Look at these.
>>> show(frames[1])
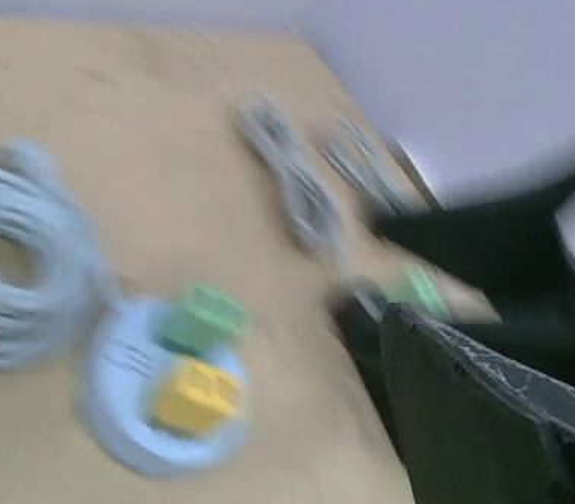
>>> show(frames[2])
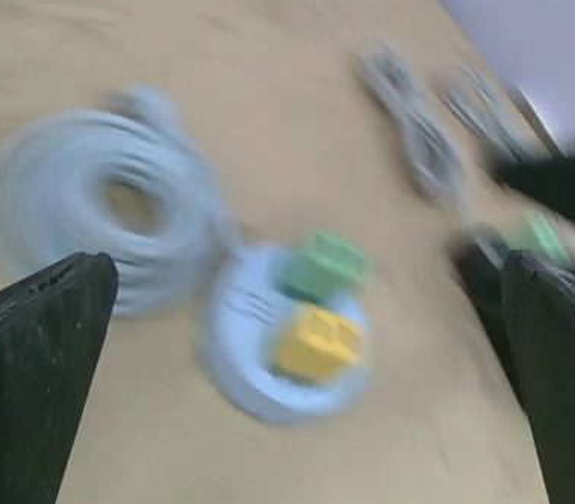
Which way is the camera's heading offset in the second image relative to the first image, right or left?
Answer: left
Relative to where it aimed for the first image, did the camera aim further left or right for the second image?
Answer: left
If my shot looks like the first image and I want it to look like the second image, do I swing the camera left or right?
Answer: left
